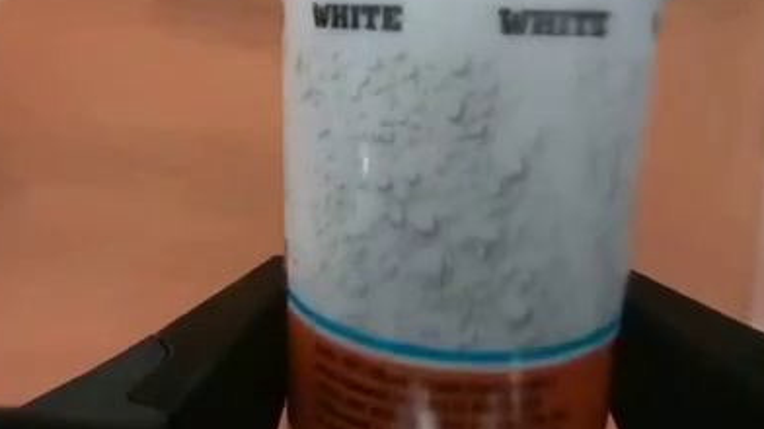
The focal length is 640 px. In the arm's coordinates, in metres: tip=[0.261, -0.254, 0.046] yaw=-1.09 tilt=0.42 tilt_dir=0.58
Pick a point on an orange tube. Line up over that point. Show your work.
Orange tube: at (476, 108)
Where the gripper would land: (441, 277)
Offset right in the image ≈ 0.001 m
Offset up in the image ≈ 0.022 m
Image right, in the arm's axes = (cos(yaw), sin(yaw)) = (cos(-1.09), sin(-1.09)) = (0.462, -0.887)
Image up, in the arm's axes = (-sin(yaw), cos(yaw)) = (0.887, 0.462)
Move = offset right × image right + offset up × image up = 0.001 × (0.462, -0.887) + 0.022 × (0.887, 0.462) = (0.020, 0.009) m
New position = tip + move = (0.261, -0.254) + (0.020, 0.009) = (0.281, -0.245) m
Length of the move = √(0.020² + 0.009²) = 0.022 m
Lined up to begin with (within 0.02 m)? 0.022 ≥ 0.02, so no
